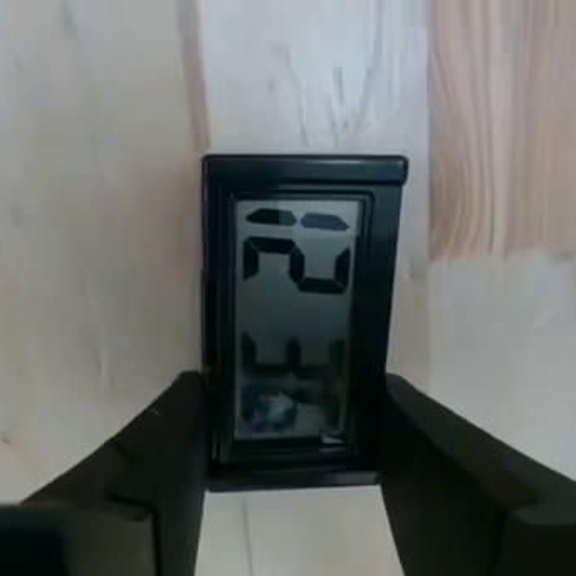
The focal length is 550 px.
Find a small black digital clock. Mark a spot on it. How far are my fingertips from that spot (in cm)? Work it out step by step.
Where the fingertips would meet: pixel (293, 397), depth ≈ 10.9 cm
Small black digital clock: pixel (306, 252), depth ≈ 9.8 cm
Forward = object depth - fingertip depth = 9.8 - 10.9 = -1.1 cm
Right of the fingertips ≈ 0.1 cm
Down from the fingertips ≈ -2.8 cm
Straight-line distance = √(forward² + right² + down²) = √((-1.1)² + 0.1² + (-2.8)²) = 3.0 cm
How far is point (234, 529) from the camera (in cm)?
12.9
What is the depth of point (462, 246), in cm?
11.6
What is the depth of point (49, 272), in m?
0.11
